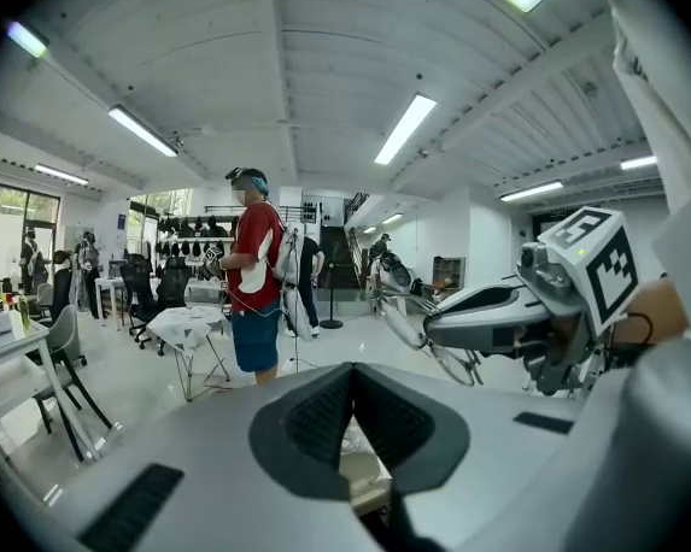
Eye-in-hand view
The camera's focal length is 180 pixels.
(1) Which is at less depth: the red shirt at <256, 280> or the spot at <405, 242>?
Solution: red shirt at <256, 280>
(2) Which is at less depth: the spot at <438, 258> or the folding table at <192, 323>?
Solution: folding table at <192, 323>
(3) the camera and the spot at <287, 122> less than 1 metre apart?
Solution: No.
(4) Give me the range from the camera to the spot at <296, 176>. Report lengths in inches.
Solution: 119.6
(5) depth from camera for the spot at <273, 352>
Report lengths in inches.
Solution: 40.2
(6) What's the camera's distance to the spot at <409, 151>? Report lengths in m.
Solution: 2.340
